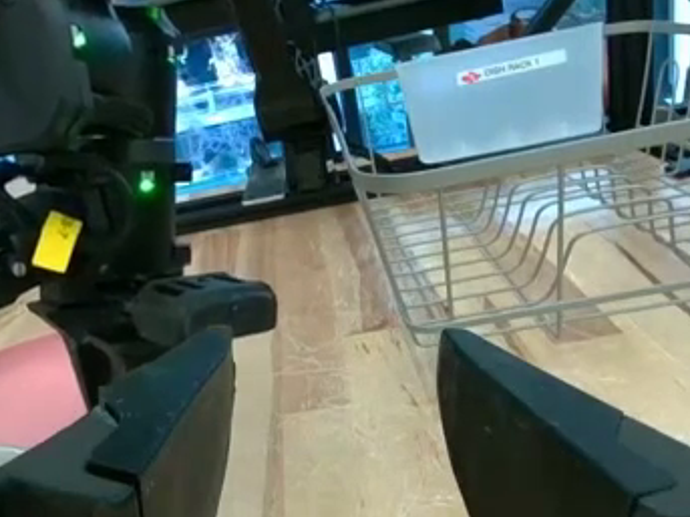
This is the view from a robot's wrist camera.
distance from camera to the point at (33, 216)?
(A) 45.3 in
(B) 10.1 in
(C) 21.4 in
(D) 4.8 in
B
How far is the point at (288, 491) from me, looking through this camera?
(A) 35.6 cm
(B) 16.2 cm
A
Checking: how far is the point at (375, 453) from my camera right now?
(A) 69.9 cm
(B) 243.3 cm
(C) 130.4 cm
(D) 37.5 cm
D
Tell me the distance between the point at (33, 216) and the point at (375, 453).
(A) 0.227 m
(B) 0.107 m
A
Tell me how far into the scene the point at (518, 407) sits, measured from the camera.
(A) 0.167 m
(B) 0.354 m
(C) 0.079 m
C
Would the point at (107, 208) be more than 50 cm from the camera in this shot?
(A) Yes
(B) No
B
